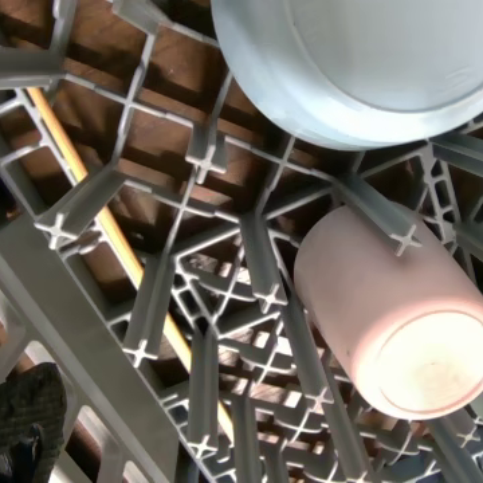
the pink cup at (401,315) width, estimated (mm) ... 59
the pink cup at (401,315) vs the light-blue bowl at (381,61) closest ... light-blue bowl
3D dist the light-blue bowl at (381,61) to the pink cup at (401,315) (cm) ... 8
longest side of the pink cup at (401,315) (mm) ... 100
